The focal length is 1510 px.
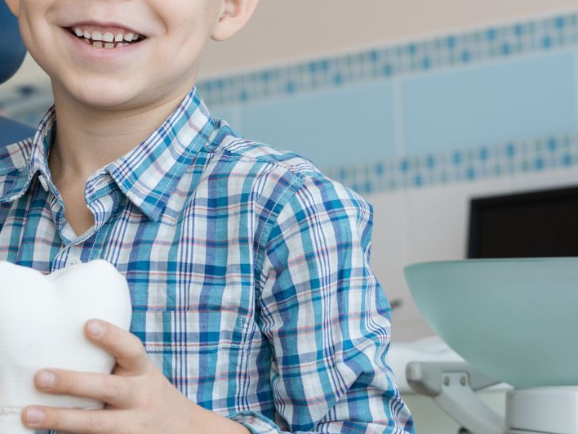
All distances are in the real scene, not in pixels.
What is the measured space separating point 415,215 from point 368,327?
1.77 metres

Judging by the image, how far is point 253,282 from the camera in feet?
3.36

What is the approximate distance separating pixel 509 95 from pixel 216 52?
2.19ft

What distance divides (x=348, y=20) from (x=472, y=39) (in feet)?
0.90

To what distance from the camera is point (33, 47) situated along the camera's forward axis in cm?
109

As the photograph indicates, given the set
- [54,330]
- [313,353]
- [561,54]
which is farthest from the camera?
[561,54]

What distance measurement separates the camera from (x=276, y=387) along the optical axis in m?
1.02

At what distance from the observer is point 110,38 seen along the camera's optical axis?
3.48 ft

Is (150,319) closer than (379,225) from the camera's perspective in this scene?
Yes

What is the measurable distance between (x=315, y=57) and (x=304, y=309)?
6.42 ft

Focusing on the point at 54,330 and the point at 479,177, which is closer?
the point at 54,330

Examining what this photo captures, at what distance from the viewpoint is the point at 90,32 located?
1.06 metres

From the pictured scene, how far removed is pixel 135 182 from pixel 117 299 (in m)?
0.27

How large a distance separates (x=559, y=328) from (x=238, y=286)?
22cm

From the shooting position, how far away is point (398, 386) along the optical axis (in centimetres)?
133

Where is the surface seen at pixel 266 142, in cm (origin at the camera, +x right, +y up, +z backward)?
(-5, 15, -301)

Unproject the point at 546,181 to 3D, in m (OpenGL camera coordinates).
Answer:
(0.44, 0.06, -2.60)

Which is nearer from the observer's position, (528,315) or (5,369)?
(5,369)

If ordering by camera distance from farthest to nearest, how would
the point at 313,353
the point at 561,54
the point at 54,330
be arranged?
the point at 561,54 > the point at 313,353 > the point at 54,330

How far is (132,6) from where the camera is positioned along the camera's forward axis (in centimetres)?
105

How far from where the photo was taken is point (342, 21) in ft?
9.48

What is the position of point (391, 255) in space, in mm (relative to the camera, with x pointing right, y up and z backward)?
(188, -71, -2795)

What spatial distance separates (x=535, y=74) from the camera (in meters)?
2.64
